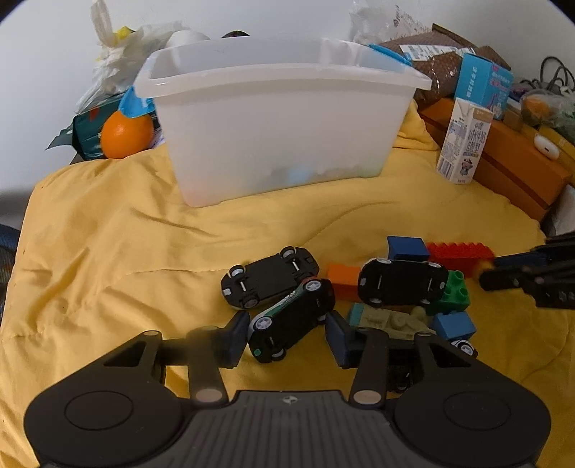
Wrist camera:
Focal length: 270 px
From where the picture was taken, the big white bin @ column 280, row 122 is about 207 mm away.
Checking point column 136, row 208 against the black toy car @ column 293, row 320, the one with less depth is the black toy car @ column 293, row 320.
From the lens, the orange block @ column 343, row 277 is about 177 mm away.
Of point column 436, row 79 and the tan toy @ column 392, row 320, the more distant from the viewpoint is point column 436, row 79.
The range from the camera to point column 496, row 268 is 174 mm.
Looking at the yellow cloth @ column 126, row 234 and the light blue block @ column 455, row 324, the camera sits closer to the light blue block.
